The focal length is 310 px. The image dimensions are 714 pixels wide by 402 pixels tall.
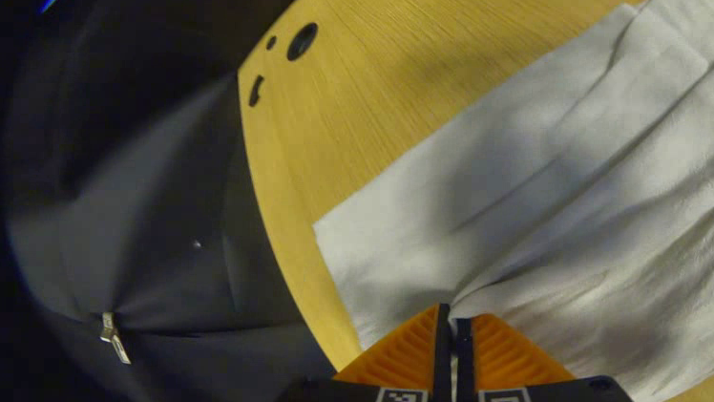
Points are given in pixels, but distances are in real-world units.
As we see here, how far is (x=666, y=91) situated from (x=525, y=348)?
5.41 inches

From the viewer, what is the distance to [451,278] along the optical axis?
0.147 meters

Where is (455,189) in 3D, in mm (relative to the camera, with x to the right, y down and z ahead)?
(50, -6, 149)

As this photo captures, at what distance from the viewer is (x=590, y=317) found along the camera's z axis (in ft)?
0.315

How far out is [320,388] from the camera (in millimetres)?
74

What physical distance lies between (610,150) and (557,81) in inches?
1.89

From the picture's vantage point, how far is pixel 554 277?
0.103 m

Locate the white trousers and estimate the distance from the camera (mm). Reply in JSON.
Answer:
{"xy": [638, 205], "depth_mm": 82}

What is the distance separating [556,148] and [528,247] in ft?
0.173

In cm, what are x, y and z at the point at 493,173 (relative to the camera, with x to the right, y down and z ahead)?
(6.5, -1.5, 13.4)

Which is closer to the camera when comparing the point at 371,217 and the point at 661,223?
the point at 661,223

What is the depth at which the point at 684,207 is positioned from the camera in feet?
0.219

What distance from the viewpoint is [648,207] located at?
0.079 meters

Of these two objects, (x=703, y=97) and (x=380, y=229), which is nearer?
(x=703, y=97)

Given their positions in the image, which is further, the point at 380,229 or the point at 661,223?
the point at 380,229

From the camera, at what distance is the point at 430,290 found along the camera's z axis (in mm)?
156

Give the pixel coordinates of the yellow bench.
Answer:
[418,5]

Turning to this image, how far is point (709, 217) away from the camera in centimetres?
6.0

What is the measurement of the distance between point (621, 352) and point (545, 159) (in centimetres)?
11.3
